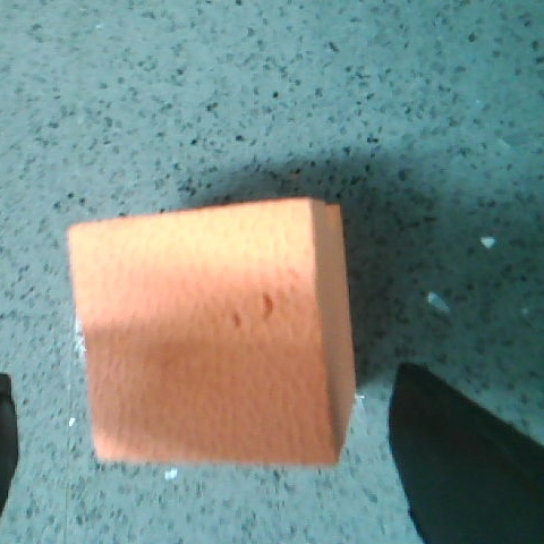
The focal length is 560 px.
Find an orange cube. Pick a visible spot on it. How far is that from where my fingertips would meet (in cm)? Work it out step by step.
Where the fingertips would meet: pixel (215, 412), depth ≈ 11.7 cm
Orange cube: pixel (213, 308), depth ≈ 12.5 cm
Forward = object depth − fingertip depth = 12.5 − 11.7 = 0.8 cm
Right of the fingertips ≈ 0.0 cm
Down from the fingertips ≈ -2.1 cm
Distance = √(forward² + right² + down²) = √(0.8² + 0.0² + (-2.1)²) = 2.2 cm
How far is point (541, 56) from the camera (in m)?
0.155
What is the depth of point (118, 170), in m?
0.199
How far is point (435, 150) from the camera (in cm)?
16.6
